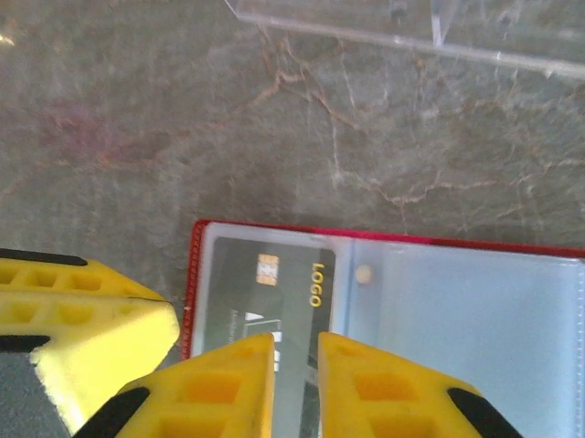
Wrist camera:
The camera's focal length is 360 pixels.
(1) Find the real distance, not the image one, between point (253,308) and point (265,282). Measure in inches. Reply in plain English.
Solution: 0.5 inches or so.
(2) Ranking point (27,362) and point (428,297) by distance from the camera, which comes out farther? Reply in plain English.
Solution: Point (428,297) is deeper.
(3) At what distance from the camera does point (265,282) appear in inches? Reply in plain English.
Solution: Roughly 5.3 inches.
